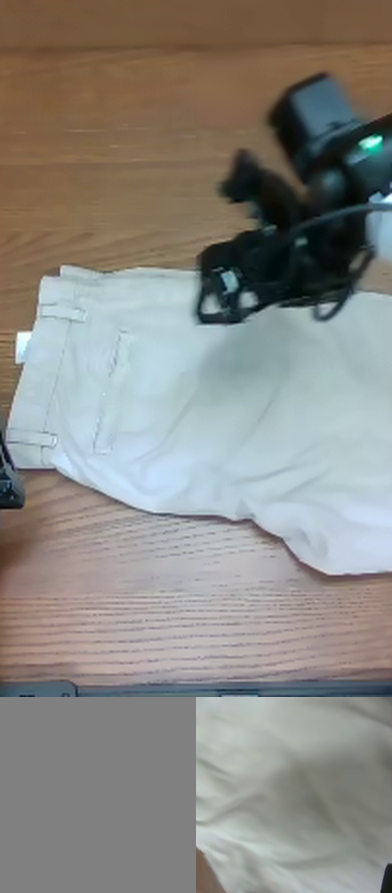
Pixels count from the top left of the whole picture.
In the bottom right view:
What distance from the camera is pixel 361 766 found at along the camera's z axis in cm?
21.0

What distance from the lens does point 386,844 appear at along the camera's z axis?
0.731ft

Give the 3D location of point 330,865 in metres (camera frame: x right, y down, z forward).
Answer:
(0.032, 0.063, 0.244)

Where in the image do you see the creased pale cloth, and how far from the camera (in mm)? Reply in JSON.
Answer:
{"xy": [312, 766], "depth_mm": 216}

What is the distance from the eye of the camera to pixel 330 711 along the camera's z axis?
0.670ft

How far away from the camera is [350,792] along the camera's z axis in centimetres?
21.5

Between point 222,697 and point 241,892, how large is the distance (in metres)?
0.201

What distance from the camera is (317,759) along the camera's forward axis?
21.3 centimetres

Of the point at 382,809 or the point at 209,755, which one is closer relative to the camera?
the point at 382,809

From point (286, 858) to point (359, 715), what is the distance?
140mm

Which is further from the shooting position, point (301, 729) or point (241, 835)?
point (241, 835)

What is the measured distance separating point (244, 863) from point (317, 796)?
104mm

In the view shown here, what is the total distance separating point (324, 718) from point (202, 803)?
0.142 meters

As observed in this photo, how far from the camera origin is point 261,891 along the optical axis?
26.5cm

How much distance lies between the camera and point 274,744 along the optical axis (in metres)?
0.217

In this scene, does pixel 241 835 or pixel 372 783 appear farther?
pixel 241 835

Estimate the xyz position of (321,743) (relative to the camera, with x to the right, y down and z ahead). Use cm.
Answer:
(2.1, -4.1, 20.9)

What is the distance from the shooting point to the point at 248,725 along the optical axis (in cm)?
21.9
